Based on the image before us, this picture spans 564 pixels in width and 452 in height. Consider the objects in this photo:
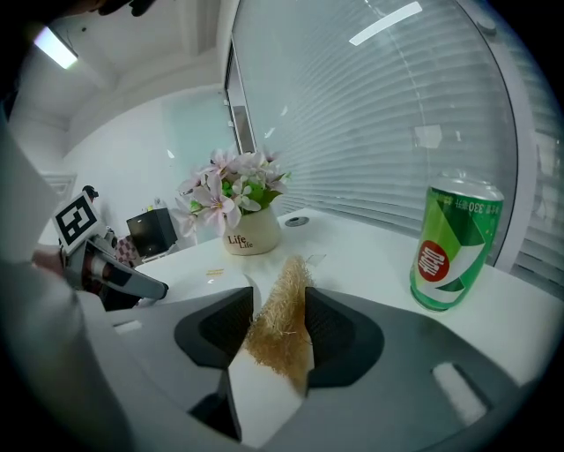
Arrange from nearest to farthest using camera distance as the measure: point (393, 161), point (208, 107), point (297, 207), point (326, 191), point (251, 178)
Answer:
point (251, 178) < point (393, 161) < point (326, 191) < point (297, 207) < point (208, 107)

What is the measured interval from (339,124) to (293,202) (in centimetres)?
42.4

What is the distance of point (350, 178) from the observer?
0.320 metres

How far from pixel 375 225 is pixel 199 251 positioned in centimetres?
43.3

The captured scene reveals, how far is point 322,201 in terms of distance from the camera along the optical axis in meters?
0.459

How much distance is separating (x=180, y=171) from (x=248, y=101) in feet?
4.328

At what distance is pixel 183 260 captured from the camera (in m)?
0.274

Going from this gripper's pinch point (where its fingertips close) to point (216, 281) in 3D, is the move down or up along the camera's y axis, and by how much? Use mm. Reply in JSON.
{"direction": "down", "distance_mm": 42}

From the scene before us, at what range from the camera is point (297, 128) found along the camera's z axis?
0.438 m

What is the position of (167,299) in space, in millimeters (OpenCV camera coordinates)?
(-184, 127, 157)

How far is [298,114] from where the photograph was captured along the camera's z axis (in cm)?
40.0

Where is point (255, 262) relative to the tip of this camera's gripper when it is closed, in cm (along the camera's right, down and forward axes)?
(-3.8, 1.7, 11.2)

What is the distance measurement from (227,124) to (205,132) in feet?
1.069

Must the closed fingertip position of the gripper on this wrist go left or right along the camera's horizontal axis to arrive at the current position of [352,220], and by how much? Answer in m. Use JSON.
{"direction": "right", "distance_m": 0.182}

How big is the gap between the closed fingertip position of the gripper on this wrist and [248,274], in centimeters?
9.9

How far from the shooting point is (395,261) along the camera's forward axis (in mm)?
149

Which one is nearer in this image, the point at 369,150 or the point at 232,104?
the point at 369,150

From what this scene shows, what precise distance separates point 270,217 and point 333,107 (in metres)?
0.334

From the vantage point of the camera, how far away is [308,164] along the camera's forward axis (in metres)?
0.458

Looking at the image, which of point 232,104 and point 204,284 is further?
point 232,104

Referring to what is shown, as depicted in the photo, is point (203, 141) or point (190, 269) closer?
point (190, 269)

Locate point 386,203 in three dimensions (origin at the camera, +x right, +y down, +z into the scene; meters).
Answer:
(0.234, -0.040, 0.248)

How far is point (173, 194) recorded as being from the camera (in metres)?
1.469

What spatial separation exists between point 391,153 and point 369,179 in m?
0.079

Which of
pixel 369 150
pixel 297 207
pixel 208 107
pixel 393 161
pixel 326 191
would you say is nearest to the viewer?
pixel 393 161

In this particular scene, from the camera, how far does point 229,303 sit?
0.074 meters

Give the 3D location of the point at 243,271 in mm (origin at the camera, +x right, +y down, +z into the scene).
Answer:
(-60, 80, 202)
